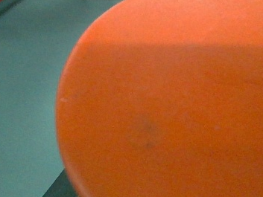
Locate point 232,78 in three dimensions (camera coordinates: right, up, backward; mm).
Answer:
(24, 5, -71)

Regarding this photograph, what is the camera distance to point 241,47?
0.238 feet

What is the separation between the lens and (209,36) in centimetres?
7.4

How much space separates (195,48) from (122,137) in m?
0.028

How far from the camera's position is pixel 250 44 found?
0.072m

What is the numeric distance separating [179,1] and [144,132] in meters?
0.037

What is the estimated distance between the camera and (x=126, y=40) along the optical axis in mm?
77

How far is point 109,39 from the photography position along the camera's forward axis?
7.7 cm

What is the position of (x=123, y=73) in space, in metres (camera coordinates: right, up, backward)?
(-0.002, 0.006, -0.074)

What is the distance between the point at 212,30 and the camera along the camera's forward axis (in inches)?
2.94

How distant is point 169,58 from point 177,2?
0.017 metres

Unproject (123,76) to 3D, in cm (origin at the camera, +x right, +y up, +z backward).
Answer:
(-0.2, 0.6, -7.3)

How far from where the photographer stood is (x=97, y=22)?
0.265 ft

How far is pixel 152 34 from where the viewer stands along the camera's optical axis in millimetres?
76

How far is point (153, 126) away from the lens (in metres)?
0.069
